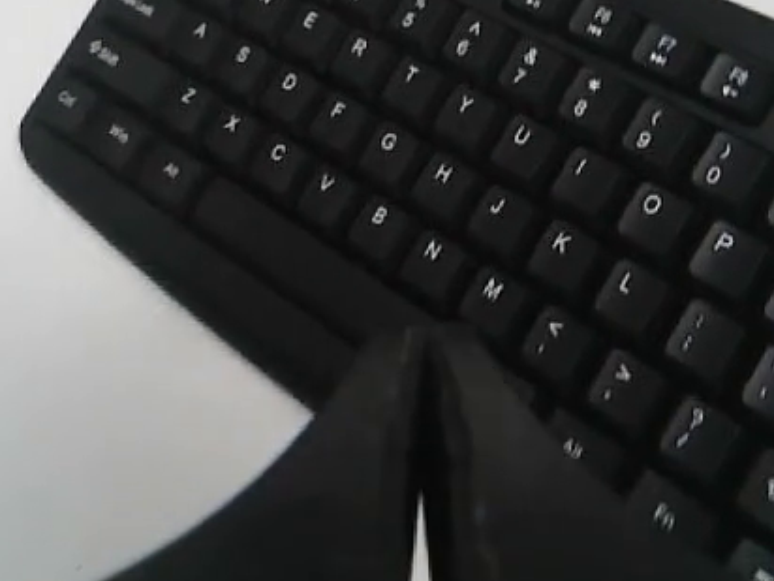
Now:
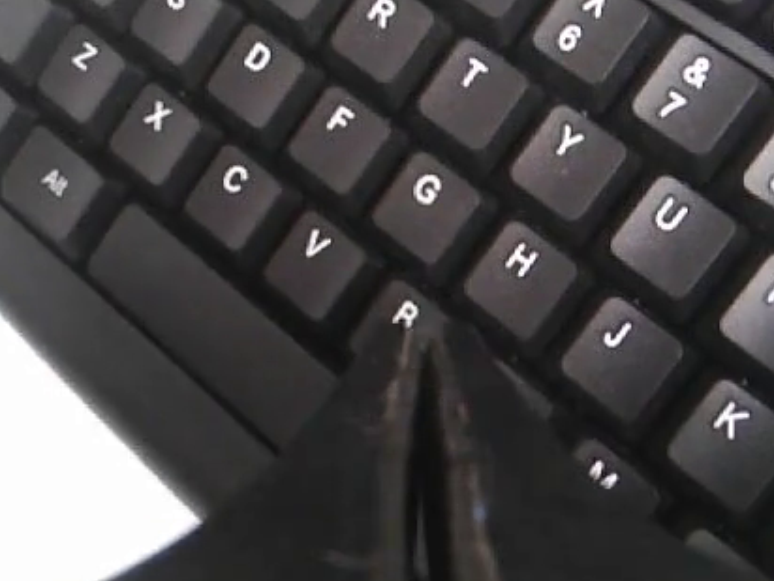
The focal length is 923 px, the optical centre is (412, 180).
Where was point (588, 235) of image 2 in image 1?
[482, 157]
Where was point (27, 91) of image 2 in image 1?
[154, 120]
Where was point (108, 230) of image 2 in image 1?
[203, 195]
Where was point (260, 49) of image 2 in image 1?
[291, 78]
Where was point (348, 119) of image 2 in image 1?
[343, 110]
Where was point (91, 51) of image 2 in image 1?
[192, 92]
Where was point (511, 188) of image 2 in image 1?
[438, 137]
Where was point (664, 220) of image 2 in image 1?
[521, 141]
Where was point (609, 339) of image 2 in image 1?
[495, 211]
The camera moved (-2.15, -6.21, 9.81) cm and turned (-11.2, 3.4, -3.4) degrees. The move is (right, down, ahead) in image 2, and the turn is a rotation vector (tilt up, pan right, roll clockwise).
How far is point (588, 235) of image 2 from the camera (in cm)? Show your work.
In image 1: (482, 157)
Lens distortion: small
Without the rotation = (482, 157) rotated by (11.2, -3.4, 3.4) degrees = (435, -24)
Parallax in y = -24 - 235 = -259 px
Pixels from centre = -24 - 180 = -204 px
Depth = (focal length * move down - pixels from centre * move ahead) / parallax = (923 * (-6.21) - (-204) * 9.81) / (-259) = (-5731.83 - (-2001.24)) / (-259) = -3730.59 / (-259) = 14.4 cm
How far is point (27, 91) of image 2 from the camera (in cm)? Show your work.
In image 1: (154, 120)
Lens distortion: small
Without the rotation = (154, 120) rotated by (11.2, -3.4, 3.4) degrees = (93, -87)
Parallax in y = -87 - 91 = -178 px
Pixels from centre = -87 - 180 = -267 px
Depth = (focal length * move down - pixels from centre * move ahead) / parallax = (923 * (-6.21) - (-267) * 9.81) / (-178) = (-5731.83 - (-2619.27)) / (-178) = -3112.56 / (-178) = 17.5 cm
